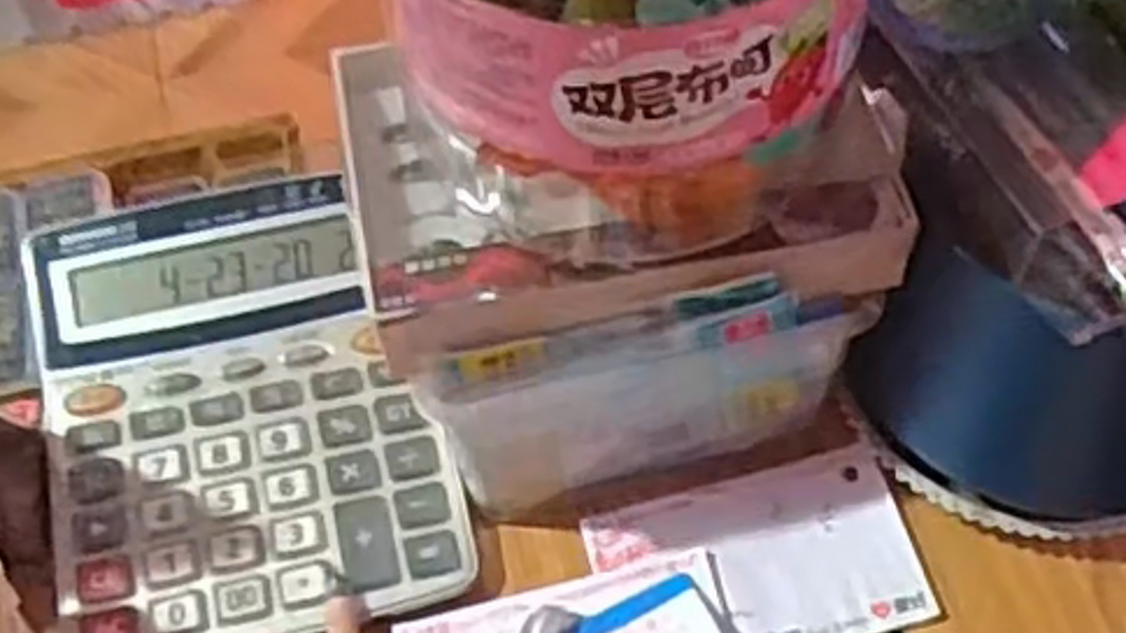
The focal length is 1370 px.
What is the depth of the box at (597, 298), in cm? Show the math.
Edge pixels: (353, 228), (918, 228)
Real size ≈ 22.0 cm
Size in the image = 918 - 353 = 565 px
Depth = focal length · real size / size in the image = 1370 · 22.0 / 565 = 53.3 cm
